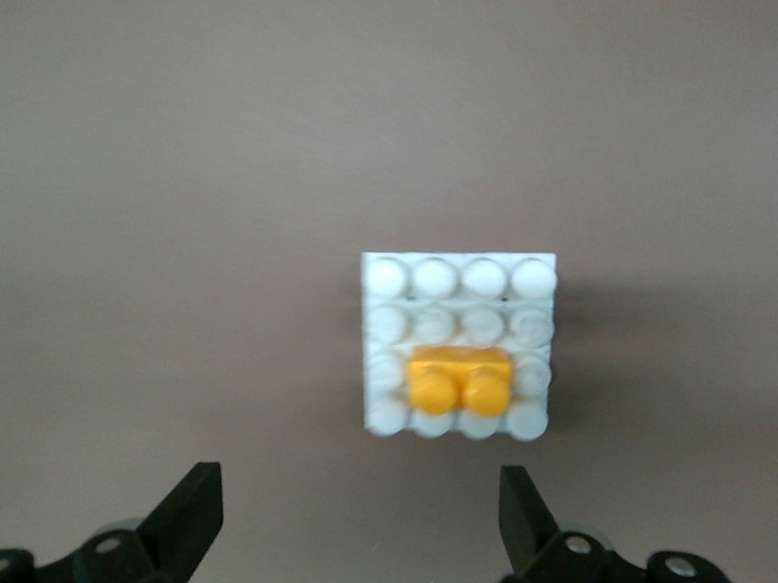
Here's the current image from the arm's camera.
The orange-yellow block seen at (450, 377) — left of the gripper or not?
nope
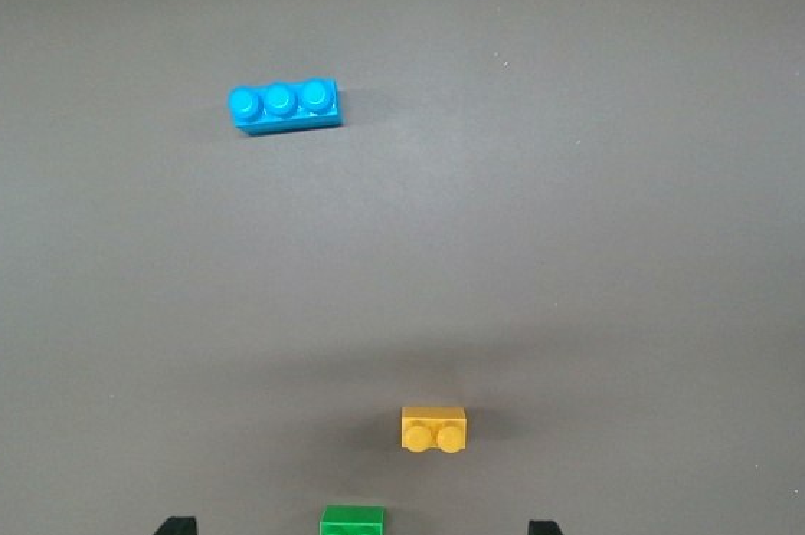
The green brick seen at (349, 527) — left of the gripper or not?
yep
